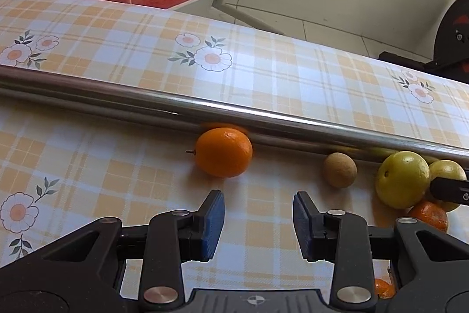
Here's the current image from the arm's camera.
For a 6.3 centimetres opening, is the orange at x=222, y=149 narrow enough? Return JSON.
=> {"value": true}
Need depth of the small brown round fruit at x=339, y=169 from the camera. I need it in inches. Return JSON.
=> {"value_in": 9.7}
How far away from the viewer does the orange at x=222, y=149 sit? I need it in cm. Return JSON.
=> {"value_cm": 22.2}
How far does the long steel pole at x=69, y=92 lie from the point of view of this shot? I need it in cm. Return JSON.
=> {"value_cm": 22.7}
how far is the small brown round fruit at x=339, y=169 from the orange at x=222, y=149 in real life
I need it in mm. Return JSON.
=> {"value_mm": 93}
